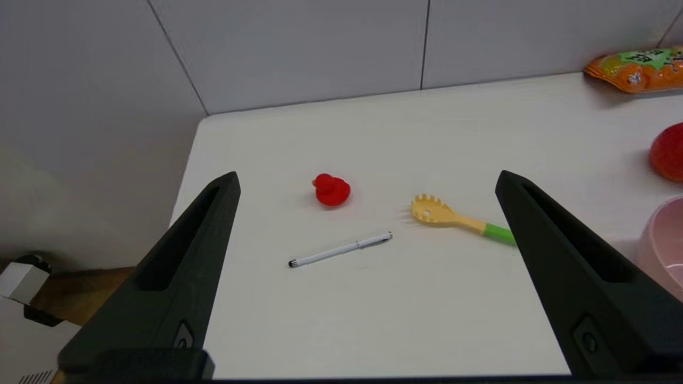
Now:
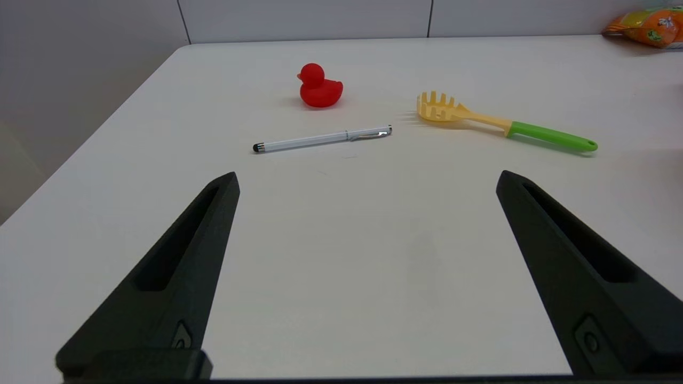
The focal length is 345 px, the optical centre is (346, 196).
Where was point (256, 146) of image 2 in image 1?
[290, 262]
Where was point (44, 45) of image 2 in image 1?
[85, 131]
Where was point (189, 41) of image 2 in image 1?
[206, 113]
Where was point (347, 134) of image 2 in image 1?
[357, 244]
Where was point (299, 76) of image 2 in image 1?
[313, 182]
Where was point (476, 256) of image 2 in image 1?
[452, 366]
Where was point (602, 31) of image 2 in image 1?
[583, 70]
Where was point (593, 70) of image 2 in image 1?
[567, 132]
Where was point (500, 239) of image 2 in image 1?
[469, 350]
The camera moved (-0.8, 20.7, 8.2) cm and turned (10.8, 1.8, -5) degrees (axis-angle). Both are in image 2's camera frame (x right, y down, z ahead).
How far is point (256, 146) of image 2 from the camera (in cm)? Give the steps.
Same point in image 1: (290, 262)
Lens distortion: small
Corrected for the turn = (290, 262) rotated by (-10.8, -1.8, 5) degrees = (267, 327)
Parallax in y = 327 - 146 = 181 px
Pixels from centre = 327 - 196 = 131 px
Depth = (focal length × move down - pixels from centre × move ahead) / parallax = (345 × 20.7 - 131 × 8.2) / 181 = (7141.5 - 1074.2) / 181 = 6067.3 / 181 = 33.5 cm
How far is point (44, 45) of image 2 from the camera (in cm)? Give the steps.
Same point in image 1: (85, 131)
Lens distortion: small
Corrected for the turn = (85, 131) rotated by (-10.8, -1.8, 5) degrees = (78, 173)
Parallax in y = 173 - 45 = 128 px
Pixels from centre = 173 - 196 = -23 px
Depth = (focal length × move down - pixels from centre × move ahead) / parallax = (345 × 20.7 - (-23) × 8.2) / 128 = (7141.5 - (-188.6)) / 128 = 7330.1 / 128 = 57.3 cm
